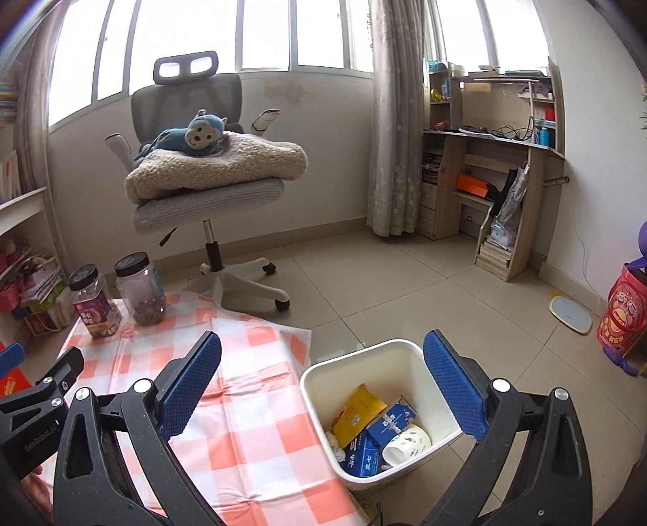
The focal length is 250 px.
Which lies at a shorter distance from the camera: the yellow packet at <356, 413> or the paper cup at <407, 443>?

the paper cup

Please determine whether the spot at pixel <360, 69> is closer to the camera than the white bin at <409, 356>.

no

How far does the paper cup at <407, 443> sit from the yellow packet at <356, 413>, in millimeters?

119 mm

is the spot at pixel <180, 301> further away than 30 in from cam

no

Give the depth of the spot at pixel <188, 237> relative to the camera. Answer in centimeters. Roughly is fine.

127 cm

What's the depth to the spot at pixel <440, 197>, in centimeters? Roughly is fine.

141 cm

